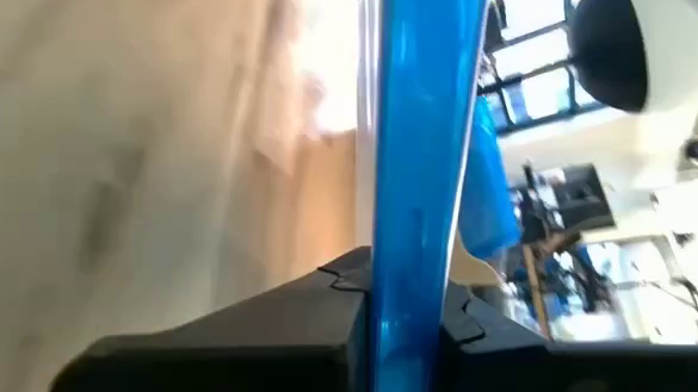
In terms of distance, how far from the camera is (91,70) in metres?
0.13

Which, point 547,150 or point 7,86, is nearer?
point 7,86

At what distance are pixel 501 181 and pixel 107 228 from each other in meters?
0.39

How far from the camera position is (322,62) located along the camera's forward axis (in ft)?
1.09

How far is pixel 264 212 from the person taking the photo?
8.10 inches

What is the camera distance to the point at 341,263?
0.295 ft

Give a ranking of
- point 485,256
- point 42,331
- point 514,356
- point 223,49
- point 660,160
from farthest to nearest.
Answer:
point 660,160 → point 485,256 → point 223,49 → point 42,331 → point 514,356

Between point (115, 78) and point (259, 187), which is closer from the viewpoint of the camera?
point (115, 78)

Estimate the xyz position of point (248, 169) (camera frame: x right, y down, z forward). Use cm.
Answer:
(-5.3, -1.4, 20.3)

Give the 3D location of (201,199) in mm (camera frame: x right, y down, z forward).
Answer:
(-64, 2, 167)

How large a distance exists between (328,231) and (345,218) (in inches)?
1.31

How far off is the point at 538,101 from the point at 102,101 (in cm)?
359.0

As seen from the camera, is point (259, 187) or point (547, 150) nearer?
point (259, 187)

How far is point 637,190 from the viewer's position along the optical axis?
326.7 cm

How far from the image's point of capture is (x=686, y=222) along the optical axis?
3.15 meters

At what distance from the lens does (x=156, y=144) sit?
15.2 cm

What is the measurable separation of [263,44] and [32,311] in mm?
197

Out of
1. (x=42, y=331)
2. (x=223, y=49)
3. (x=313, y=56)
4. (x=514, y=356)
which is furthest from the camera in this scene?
(x=313, y=56)

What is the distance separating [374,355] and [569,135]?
12.181 ft

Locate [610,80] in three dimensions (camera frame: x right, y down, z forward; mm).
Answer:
(284, -126, 420)

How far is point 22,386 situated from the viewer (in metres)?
0.10

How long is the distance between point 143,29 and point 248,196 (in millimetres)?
87

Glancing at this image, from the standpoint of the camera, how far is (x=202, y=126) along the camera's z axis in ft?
0.59
